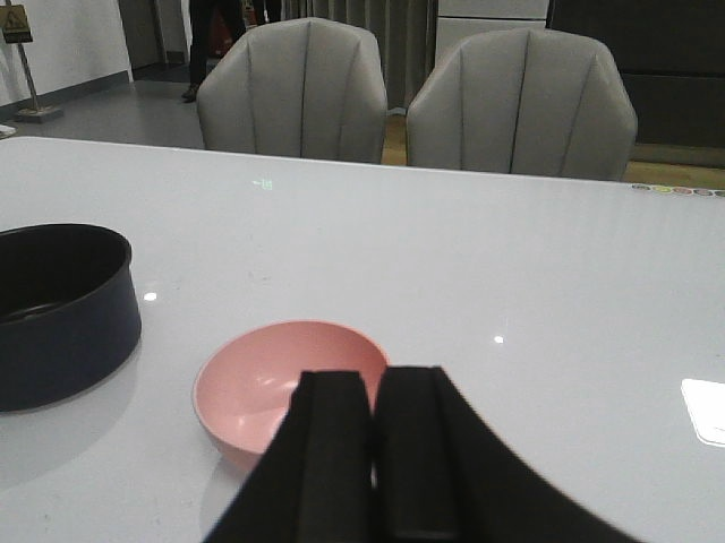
Q: Tell me the distance from the viewpoint to pixel (434, 140). Use mm. Leave out the unit.
A: 1224
Q: How far away from the viewer does pixel (113, 251) sit, in mm? Leave out the unit.
A: 517
Q: Which of pixel (682, 416) and pixel (279, 458) is the camera farther from?
A: pixel (682, 416)
Q: How far does pixel (130, 148) lie from the point of view of this shot, in mm? Leave out the unit.
A: 1007
Q: What's the camera's distance to pixel (122, 309), in mm? Leave out the unit.
A: 467
Q: Give me the depth of pixel (293, 261). Use mm. Leave out the unit.
A: 639
